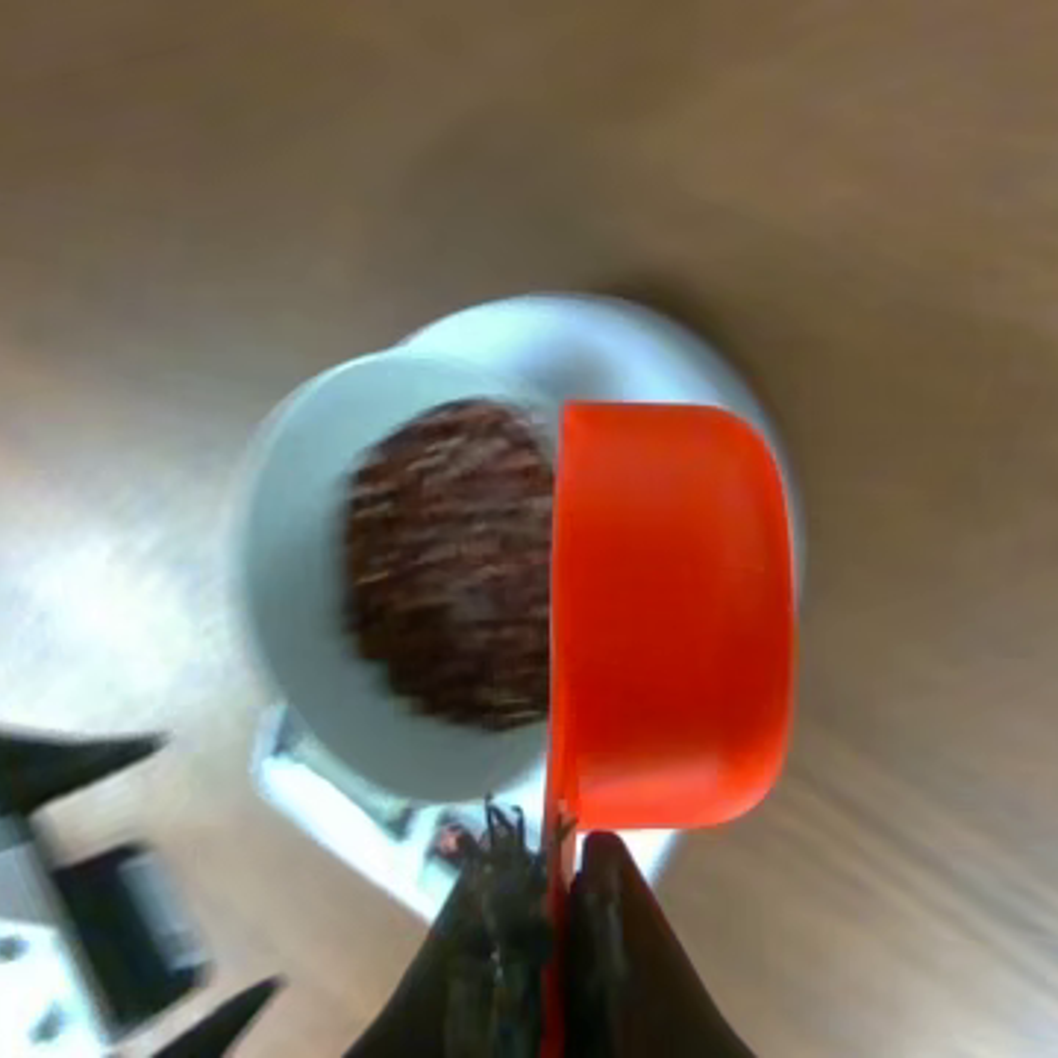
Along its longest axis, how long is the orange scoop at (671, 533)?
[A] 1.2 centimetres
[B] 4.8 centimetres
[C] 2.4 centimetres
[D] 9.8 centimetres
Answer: [B]
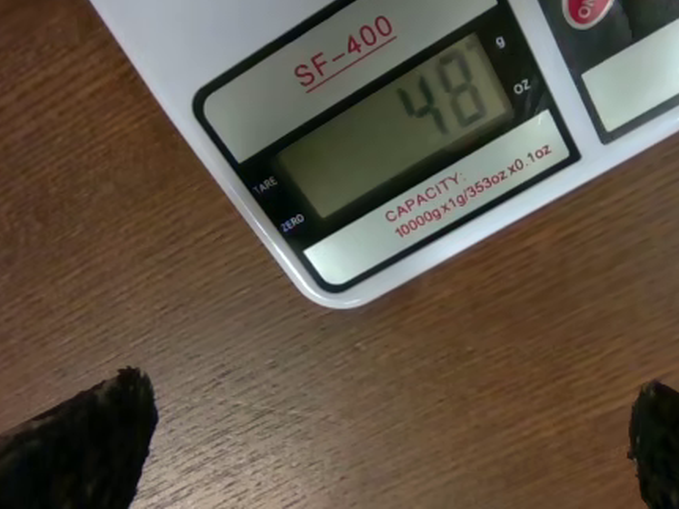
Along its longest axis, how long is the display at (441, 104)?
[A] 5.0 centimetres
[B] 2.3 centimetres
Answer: [A]
